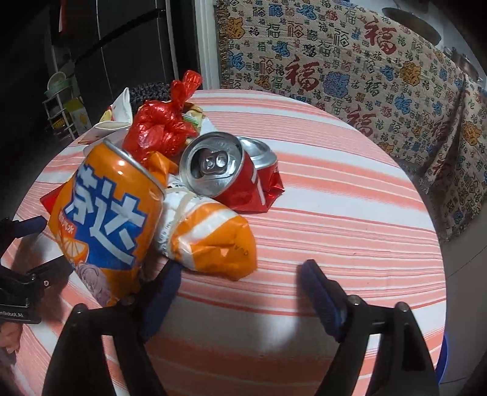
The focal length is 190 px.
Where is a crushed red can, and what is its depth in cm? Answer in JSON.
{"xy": [237, 174], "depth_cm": 12.4}
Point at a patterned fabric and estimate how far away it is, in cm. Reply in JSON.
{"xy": [350, 70], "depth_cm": 39.7}
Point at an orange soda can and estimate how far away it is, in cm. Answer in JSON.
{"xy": [113, 207], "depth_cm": 7.0}
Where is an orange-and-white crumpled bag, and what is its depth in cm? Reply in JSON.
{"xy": [213, 238], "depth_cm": 9.7}
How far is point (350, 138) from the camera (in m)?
0.23
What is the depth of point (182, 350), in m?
0.08
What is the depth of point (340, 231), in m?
0.13
